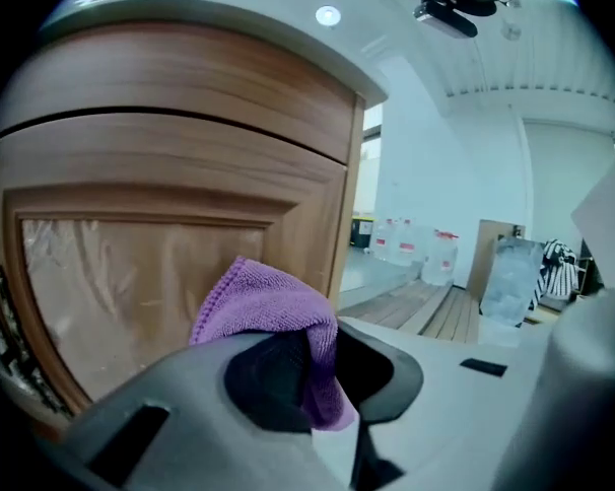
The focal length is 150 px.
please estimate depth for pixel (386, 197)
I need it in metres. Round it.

2.4

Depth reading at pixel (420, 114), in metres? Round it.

1.7

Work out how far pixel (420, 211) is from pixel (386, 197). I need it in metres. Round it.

0.7

